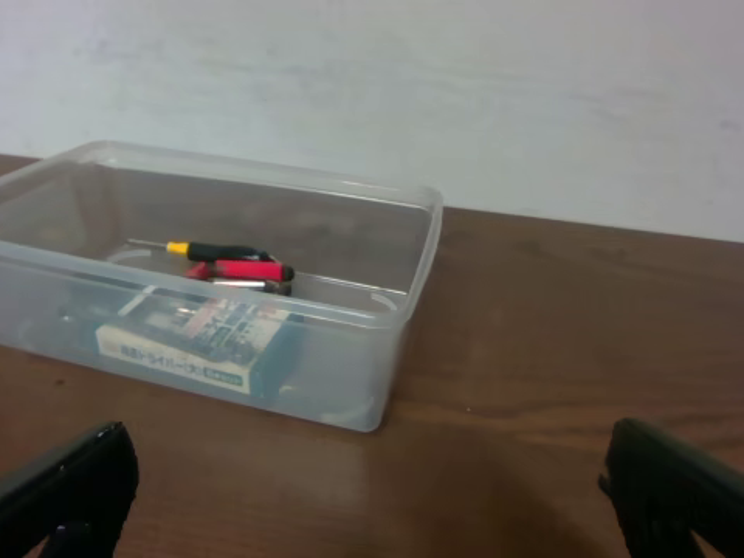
Q: Which is closest to the gripper fingers — the screwdriver seen at <196, 250> or the container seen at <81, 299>?
A: container
